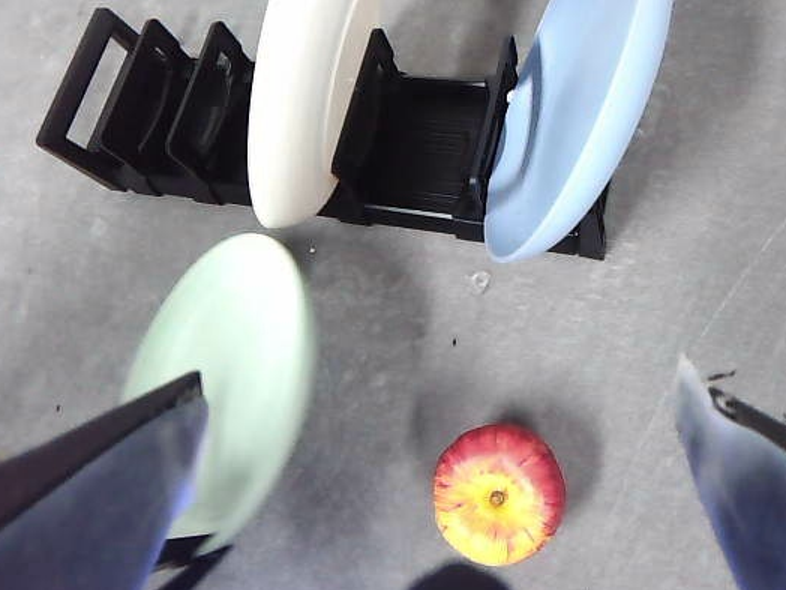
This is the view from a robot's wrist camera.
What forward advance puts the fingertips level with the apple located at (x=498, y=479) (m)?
0.165 m.
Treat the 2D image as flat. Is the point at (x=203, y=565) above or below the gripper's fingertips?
Below.
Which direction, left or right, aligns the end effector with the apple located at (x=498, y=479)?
Right.
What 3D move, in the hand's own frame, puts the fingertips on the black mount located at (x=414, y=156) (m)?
0.023 m left, 0.033 m down, 0.362 m forward.
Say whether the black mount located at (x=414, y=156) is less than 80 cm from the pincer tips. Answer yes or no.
Yes.
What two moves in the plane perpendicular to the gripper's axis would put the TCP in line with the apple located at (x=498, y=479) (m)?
0.026 m right, 0.156 m down.
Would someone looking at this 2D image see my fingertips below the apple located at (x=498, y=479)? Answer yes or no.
No.
